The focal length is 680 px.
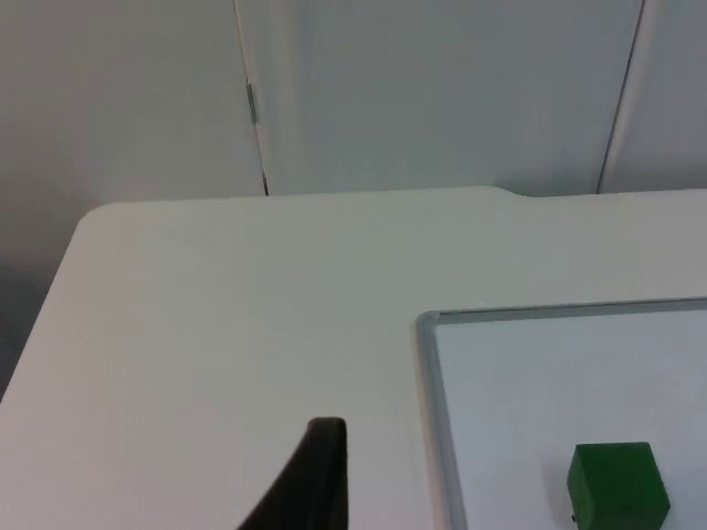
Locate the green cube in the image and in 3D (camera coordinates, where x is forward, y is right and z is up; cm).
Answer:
[618,481], at (43.7, 16.6, -13.1)

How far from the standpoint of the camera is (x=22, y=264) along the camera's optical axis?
84.6cm

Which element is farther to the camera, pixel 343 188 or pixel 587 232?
pixel 343 188

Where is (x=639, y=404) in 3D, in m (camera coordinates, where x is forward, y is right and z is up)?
(0.550, 0.226, -0.102)

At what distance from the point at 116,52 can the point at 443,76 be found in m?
0.325

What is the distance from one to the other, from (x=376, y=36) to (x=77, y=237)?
1.256 ft

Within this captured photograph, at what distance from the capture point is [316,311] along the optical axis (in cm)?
64.3

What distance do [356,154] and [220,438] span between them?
0.363 meters

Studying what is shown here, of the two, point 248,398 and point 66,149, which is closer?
point 248,398

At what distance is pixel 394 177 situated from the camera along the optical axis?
0.784 metres

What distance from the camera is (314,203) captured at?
0.777 meters

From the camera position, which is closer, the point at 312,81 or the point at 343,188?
the point at 312,81

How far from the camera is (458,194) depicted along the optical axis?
78.1cm

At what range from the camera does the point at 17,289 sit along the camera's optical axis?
87.3 centimetres

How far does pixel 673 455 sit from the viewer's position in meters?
0.514

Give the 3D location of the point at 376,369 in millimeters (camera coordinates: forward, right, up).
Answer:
(588, 16, -80)

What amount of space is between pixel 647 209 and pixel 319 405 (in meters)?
0.435

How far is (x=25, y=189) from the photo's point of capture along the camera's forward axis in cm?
77.2
